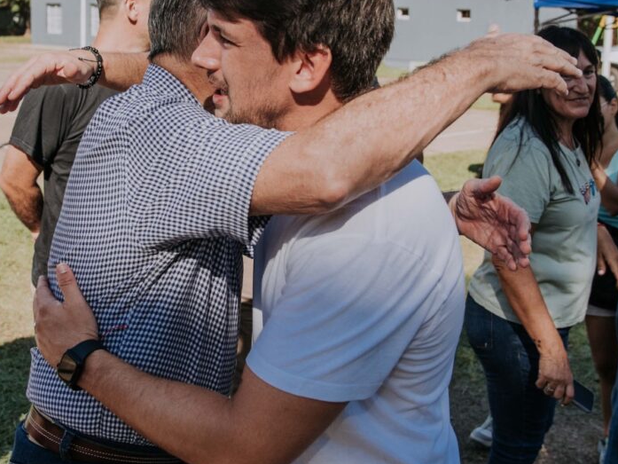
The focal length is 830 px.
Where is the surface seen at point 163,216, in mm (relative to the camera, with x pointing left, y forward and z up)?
(239, 1361, 25)

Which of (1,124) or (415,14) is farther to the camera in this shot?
(415,14)

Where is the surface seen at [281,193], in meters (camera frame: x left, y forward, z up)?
(0.04, 1.28, 0.06)

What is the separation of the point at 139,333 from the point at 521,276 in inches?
50.9

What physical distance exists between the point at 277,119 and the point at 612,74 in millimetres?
16637

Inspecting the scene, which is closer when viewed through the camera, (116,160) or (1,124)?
(116,160)

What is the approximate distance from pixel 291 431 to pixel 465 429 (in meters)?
3.47

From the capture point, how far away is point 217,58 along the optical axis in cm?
147

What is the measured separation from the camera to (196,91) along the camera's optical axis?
181 cm

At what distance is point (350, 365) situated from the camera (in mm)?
1296

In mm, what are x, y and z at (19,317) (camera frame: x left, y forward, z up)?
(2059, 5860, -606)

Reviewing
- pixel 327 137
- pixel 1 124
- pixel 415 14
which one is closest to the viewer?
pixel 327 137

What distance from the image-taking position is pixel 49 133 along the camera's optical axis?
338 cm

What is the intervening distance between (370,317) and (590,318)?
3.25 metres

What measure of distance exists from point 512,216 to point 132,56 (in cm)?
128

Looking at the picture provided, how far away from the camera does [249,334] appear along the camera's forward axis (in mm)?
3756

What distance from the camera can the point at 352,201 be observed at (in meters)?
1.35

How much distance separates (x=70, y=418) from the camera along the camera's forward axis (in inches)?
60.7

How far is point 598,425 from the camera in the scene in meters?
4.77

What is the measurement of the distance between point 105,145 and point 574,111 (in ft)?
6.87

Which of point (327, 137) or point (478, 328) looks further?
point (478, 328)

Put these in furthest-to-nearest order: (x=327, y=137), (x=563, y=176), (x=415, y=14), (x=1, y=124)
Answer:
(x=415, y=14)
(x=1, y=124)
(x=563, y=176)
(x=327, y=137)

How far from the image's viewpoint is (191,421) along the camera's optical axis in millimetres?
1341
